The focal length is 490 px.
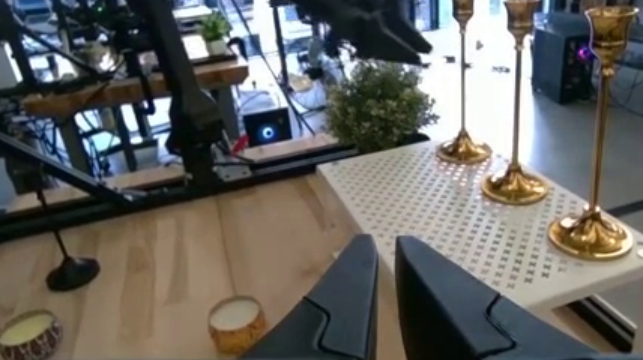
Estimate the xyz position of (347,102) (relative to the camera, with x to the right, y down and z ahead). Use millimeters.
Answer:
(41, -119, 752)

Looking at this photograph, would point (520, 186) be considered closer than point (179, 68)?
Yes

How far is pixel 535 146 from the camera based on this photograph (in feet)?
9.169

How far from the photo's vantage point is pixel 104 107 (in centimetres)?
174.2

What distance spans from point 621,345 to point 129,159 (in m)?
2.700

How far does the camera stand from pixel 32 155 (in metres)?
0.762

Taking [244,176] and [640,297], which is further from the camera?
[244,176]

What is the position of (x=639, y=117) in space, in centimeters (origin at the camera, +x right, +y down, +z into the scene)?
(205.4, -40.3, 302.8)

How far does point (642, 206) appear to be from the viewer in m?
2.125

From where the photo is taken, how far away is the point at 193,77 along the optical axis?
0.814m

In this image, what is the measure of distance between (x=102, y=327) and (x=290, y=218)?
30.2 centimetres

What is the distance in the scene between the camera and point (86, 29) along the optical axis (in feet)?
6.824

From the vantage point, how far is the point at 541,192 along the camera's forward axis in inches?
18.95

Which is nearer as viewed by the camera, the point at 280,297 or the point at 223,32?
the point at 280,297

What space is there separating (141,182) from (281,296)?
0.441 meters

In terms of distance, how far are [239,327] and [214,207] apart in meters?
0.348

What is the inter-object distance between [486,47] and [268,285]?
158.17 inches

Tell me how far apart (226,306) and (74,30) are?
1982 millimetres

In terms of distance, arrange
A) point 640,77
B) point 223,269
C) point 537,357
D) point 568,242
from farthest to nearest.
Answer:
point 640,77
point 223,269
point 568,242
point 537,357

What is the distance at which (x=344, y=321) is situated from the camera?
0.067m

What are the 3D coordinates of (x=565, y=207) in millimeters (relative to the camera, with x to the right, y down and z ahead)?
(235, 27, 457)

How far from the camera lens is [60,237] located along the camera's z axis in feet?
2.378

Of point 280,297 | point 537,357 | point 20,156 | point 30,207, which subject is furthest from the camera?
point 30,207
